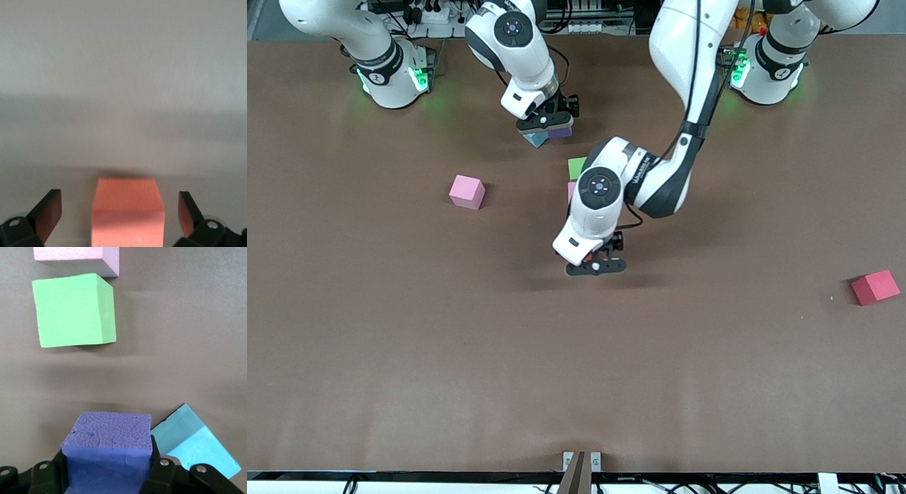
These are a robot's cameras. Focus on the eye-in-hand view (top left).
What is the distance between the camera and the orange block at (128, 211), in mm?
151 millimetres
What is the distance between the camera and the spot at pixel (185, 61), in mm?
195 millimetres
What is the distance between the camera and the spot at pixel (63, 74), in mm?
196 millimetres
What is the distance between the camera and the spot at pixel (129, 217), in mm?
151 millimetres
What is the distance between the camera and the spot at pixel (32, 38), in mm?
192 millimetres
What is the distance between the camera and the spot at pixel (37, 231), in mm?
114 millimetres
